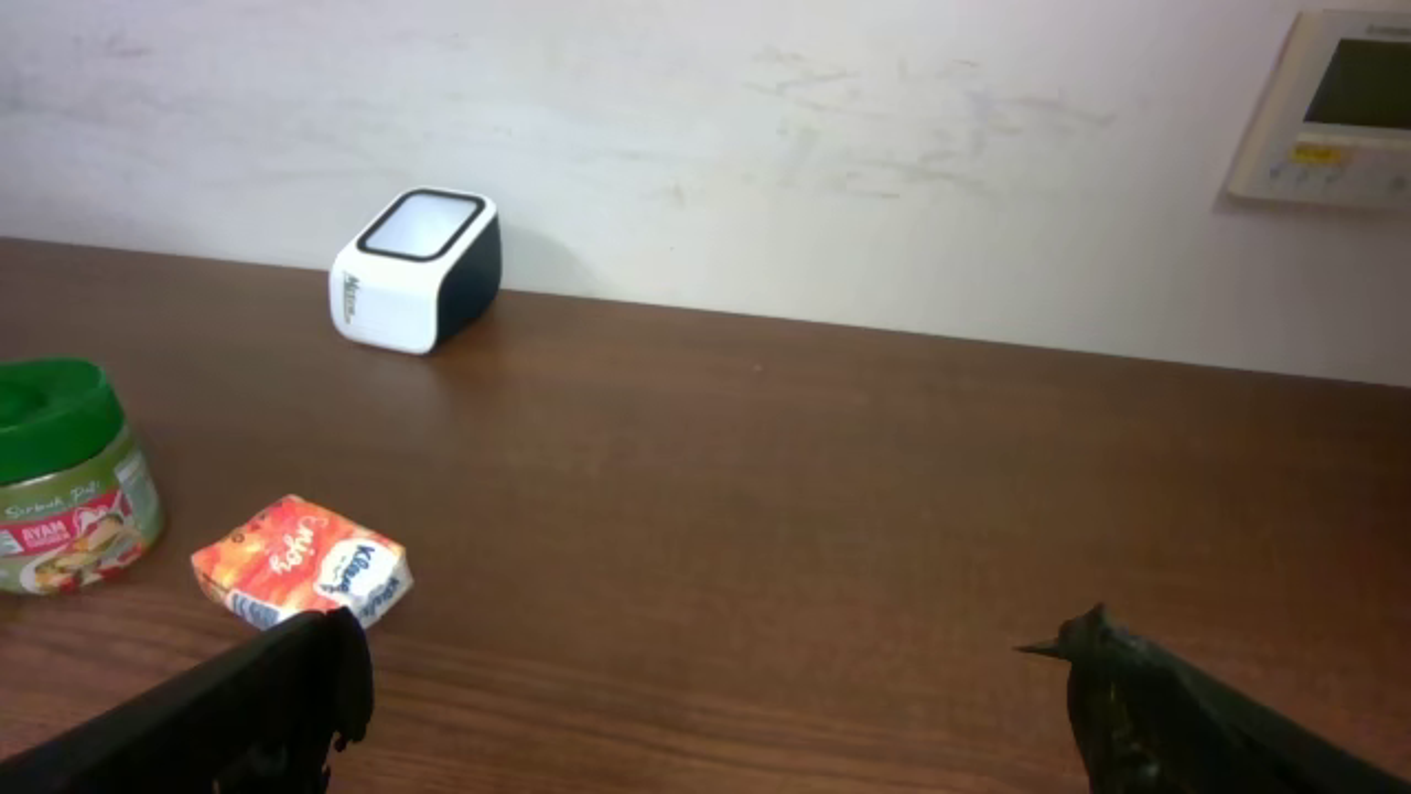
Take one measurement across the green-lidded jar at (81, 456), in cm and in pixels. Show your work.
Real size ≈ 9.8 cm
Edge pixels: (81, 360), (81, 585)
Size in pixels = 585 - 360 = 225 px
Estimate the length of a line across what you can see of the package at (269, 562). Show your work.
Real size ≈ 8.8 cm
Edge pixels: (192, 562), (404, 562)
Size in pixels = 404 - 192 = 212 px
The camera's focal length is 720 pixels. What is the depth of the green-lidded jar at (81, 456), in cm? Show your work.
Distance from the camera = focal length · real size / size in pixels = 720 · 9.8 / 225 = 31.4 cm
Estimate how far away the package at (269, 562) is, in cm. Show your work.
Distance from the camera = focal length · real size / size in pixels = 720 · 8.8 / 212 = 29.9 cm
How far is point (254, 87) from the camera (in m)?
0.579
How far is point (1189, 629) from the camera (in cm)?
33.9
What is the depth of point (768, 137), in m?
0.554
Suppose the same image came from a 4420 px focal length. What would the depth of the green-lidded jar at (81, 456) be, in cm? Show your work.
Distance from the camera = focal length · real size / size in pixels = 4420 · 9.8 / 225 = 192.5 cm
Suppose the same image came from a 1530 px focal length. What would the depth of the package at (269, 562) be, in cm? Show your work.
Distance from the camera = focal length · real size / size in pixels = 1530 · 8.8 / 212 = 63.5 cm
